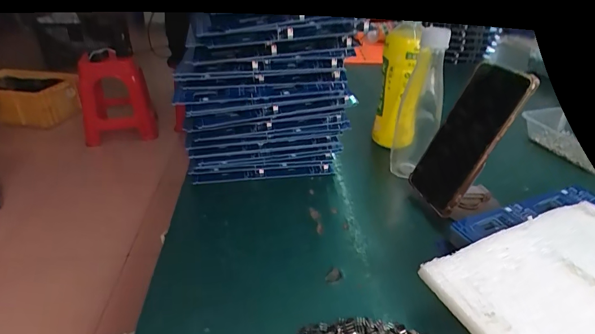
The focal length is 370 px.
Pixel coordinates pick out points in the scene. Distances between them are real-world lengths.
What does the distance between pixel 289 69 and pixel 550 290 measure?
1.038 feet

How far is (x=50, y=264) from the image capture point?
1.546m

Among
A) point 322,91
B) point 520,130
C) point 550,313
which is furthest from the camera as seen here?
point 520,130

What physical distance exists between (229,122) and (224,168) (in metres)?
0.086

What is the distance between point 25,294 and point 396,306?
1702mm

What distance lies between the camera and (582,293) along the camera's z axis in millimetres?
279

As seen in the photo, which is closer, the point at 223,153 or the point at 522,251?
the point at 522,251

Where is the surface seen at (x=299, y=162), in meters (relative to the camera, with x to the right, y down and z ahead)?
(0.003, -0.006, 0.505)

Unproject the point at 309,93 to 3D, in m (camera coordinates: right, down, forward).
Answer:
(0.014, -0.084, 0.426)

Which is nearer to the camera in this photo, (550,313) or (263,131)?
(550,313)

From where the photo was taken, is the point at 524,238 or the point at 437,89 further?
the point at 437,89

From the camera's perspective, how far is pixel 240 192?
0.479 meters

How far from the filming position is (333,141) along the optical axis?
0.486 meters

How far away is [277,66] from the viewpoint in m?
0.413

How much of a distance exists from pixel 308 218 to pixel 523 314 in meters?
0.222

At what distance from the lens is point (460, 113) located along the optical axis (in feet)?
1.722

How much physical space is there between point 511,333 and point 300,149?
304 mm

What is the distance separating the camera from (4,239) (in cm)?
146.7

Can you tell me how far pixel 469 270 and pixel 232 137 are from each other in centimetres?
29.5

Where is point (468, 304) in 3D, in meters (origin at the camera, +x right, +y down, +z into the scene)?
(0.128, 0.103, 0.277)

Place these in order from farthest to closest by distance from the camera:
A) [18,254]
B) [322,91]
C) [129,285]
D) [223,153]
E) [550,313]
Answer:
[129,285], [18,254], [223,153], [322,91], [550,313]

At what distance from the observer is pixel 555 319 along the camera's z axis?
26.3cm

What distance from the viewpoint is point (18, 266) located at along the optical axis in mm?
1484
